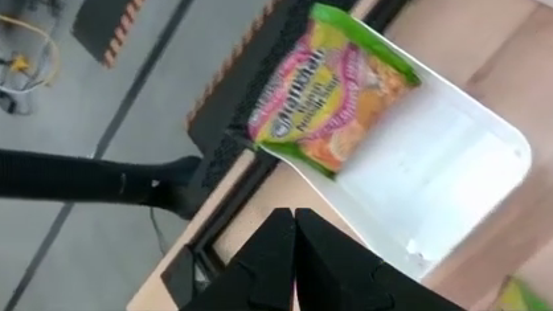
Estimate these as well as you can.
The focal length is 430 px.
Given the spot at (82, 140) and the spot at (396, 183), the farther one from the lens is the spot at (82, 140).
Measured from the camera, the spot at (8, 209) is 2.31 m away.
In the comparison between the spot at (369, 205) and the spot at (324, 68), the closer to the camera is the spot at (324, 68).
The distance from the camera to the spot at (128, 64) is 1.89 m.
